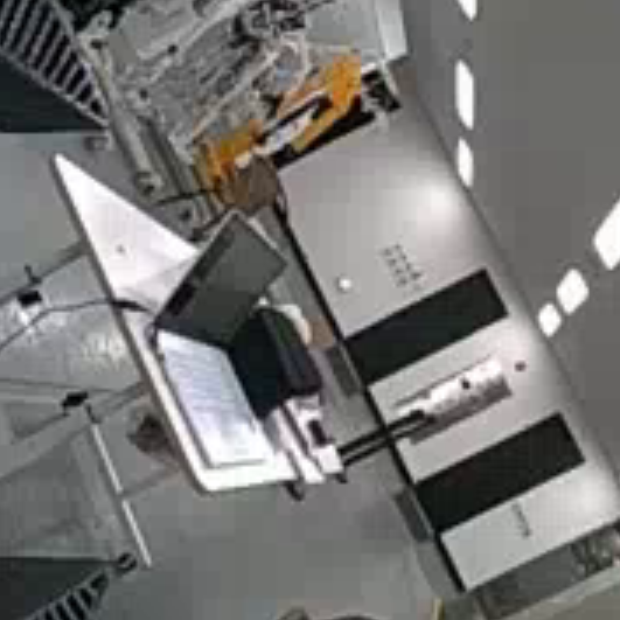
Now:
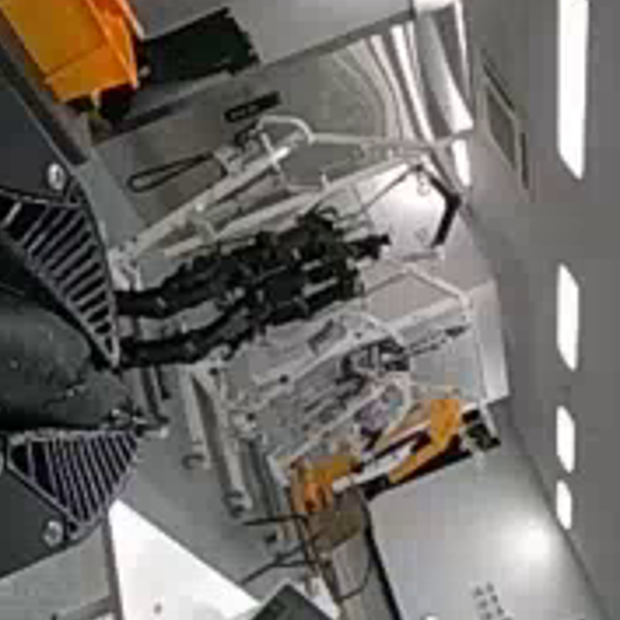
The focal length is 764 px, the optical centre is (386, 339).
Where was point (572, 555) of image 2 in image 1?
[474, 210]
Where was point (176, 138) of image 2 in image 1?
out of view
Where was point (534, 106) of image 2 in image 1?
out of view
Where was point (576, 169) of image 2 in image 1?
out of view
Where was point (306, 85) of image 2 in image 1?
out of view
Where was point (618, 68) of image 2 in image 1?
out of view
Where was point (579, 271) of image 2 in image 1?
out of view
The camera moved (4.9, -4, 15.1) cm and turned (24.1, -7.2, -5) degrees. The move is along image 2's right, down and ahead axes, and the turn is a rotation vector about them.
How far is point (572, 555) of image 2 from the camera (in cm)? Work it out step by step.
In image 1: (474, 210)
Lens distortion: small
Corrected for the turn = (474, 210) rotated by (-24.1, 7.2, 5) degrees = (574, 551)
Disparity in y = 551 - 555 = -4 px, too small to triangulate
Depth by eye: about 764.5 cm
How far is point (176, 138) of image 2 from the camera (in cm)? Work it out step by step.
In image 1: out of view, so can't triangulate
Depth by eye: about 479.8 cm
